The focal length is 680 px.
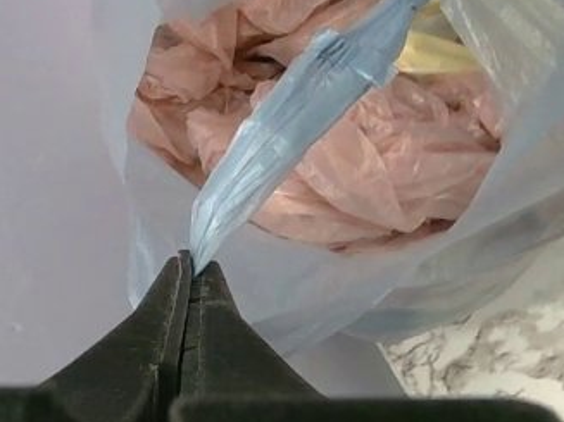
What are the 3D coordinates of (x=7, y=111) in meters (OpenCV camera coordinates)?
(-0.207, -0.075, 0.492)

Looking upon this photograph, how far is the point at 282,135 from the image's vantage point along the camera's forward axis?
142 mm

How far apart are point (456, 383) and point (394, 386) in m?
0.057

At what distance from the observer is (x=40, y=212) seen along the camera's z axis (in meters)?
0.449

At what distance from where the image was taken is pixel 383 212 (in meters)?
0.268

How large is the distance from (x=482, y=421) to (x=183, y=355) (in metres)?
0.064

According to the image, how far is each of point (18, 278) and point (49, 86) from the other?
194mm

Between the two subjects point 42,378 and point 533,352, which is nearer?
point 42,378

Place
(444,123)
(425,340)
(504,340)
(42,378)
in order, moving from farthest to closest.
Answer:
(425,340)
(504,340)
(42,378)
(444,123)

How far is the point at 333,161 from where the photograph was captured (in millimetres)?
260

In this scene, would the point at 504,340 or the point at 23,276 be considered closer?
the point at 23,276

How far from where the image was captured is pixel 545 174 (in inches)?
10.00

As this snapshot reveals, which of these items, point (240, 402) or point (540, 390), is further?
point (540, 390)

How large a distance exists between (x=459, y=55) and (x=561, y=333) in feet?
0.785

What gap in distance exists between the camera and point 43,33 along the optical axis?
22.67 inches

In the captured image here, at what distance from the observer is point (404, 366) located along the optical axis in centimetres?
50.8

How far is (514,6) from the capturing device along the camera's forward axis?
24.3 cm

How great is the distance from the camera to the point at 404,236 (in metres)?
0.279

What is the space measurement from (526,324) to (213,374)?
0.395 metres

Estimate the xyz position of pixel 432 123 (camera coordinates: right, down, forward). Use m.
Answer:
(0.055, -0.033, 0.256)

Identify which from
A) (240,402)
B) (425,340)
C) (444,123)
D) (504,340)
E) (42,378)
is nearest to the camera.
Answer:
(240,402)

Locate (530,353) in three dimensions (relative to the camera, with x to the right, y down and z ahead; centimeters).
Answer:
(15.5, 9.0, 44.1)

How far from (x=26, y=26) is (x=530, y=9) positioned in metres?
0.458
